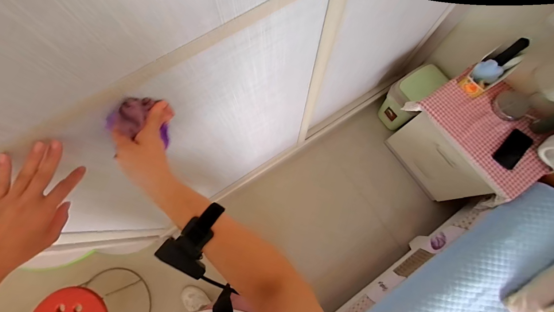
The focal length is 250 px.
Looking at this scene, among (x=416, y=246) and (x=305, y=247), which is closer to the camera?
(x=416, y=246)

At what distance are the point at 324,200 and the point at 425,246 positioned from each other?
0.74 meters

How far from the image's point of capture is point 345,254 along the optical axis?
5.029 ft

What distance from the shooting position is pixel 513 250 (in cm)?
79.6

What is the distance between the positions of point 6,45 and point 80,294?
44.37 inches

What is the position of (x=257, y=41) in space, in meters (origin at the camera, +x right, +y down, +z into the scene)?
(-0.035, -0.204, 0.439)

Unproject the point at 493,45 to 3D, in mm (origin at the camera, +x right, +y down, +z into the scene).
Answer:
(811, -416, 928)

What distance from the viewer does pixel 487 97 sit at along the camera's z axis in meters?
0.95

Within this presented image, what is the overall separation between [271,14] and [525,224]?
1.02m

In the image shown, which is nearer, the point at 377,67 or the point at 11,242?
the point at 11,242

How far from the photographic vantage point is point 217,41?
383 millimetres

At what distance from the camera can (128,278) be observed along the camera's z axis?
4.088 feet

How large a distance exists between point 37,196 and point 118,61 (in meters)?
0.22

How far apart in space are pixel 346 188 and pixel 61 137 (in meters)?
1.49

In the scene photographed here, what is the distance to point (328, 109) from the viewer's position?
4.161 ft

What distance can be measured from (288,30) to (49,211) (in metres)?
0.48

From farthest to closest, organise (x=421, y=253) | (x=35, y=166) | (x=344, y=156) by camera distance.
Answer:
(x=344, y=156), (x=421, y=253), (x=35, y=166)

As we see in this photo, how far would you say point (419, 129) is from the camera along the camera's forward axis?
109.9cm

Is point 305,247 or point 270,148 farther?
point 305,247

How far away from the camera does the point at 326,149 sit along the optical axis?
5.652 ft

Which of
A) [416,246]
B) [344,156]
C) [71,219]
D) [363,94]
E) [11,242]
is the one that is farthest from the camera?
[344,156]

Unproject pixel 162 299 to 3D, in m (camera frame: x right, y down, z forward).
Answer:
(-0.554, 0.692, 1.192)

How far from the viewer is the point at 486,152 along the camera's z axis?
907 mm
